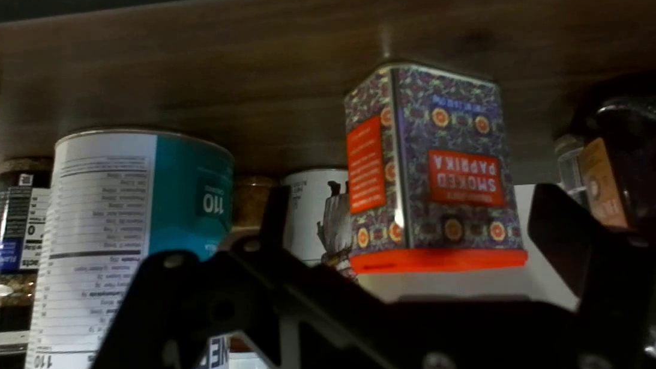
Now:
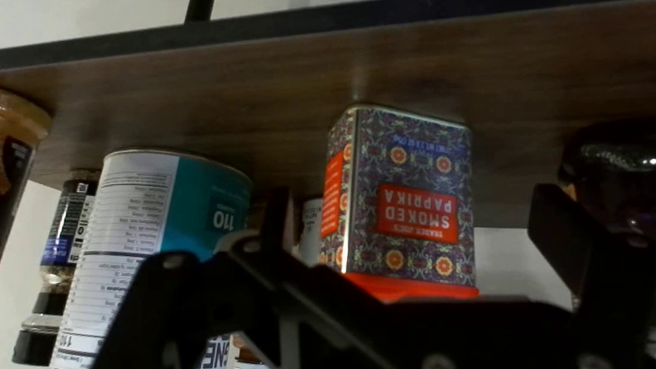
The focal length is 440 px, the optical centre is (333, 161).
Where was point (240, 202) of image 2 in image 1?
[225, 181]
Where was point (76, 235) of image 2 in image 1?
[26, 236]
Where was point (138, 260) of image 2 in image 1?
[125, 258]
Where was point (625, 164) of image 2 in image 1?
[653, 115]
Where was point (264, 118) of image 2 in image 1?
[272, 83]
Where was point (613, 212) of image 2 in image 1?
[647, 163]
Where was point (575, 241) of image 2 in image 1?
on the gripper
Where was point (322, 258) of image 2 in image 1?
[363, 235]
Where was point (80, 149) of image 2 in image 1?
[22, 133]
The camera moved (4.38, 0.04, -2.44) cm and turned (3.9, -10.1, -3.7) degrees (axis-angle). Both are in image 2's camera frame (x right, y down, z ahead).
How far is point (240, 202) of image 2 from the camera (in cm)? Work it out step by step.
Match in image 1: (225, 181)
Lens distortion: small
Corrected for the turn = (225, 181) rotated by (-3.9, 10.1, 3.7) degrees = (302, 206)
Parallax in x = 302 - 240 = 62 px
Pixels from centre = 302 - 333 = -31 px
Depth = (focal length * move right - pixels from centre * move ahead) / parallax = (440 * 4.38 - (-31) * (-2.44)) / 62 = (1927.2 - 75.64) / 62 = 1851.56 / 62 = 29.9 cm
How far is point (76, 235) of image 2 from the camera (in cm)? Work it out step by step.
Match in image 1: (26, 236)
Lens distortion: small
Corrected for the turn = (26, 236) rotated by (-3.9, 10.1, 3.7) degrees = (122, 242)
Parallax in x = 122 - 76 = 46 px
Pixels from centre = 122 - 333 = -211 px
Depth = (focal length * move right - pixels from centre * move ahead) / parallax = (440 * 4.38 - (-211) * (-2.44)) / 46 = (1927.2 - 514.84) / 46 = 1412.36 / 46 = 30.7 cm
